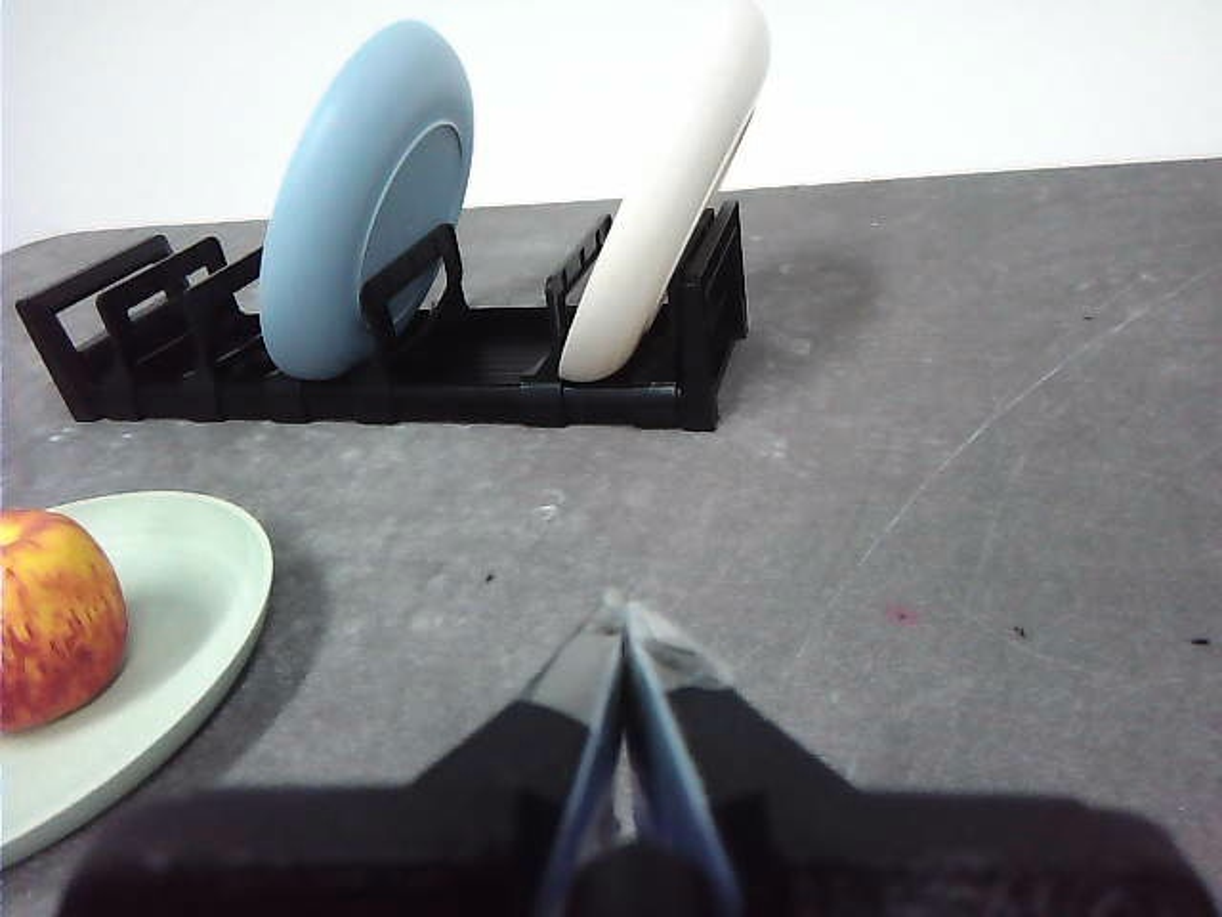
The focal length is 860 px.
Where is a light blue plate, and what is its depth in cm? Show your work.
Location: (379, 167)
Edges: (283, 371), (446, 45)
Apparent size = √((446 − 283)² + (371 − 45)²) = 364 px
Real size ≈ 18.2 cm
Distance = focal length × real size ÷ apparent size = 860 × 18.2 ÷ 364 = 43.0 cm
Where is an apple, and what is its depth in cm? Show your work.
Location: (65, 610)
Edges: (63, 516), (63, 713)
Apparent size = 713 − 516 = 197 px
Real size ≈ 6.8 cm
Distance = focal length × real size ÷ apparent size = 860 × 6.8 ÷ 197 = 29.7 cm
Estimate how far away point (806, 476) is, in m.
0.38
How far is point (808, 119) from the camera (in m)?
0.71
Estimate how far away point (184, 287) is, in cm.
53.8
